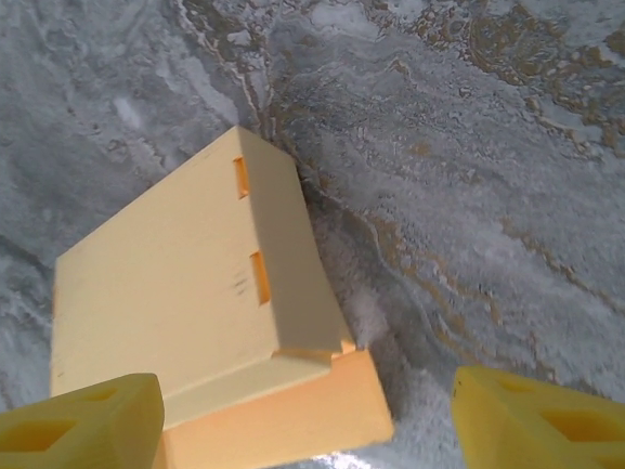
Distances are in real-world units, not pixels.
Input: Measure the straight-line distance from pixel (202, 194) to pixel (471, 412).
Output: 137mm
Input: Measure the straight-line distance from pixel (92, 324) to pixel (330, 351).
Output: 123mm
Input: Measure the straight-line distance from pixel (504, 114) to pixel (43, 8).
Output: 352mm
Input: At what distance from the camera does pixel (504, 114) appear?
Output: 170mm
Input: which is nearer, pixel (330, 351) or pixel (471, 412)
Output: pixel (471, 412)
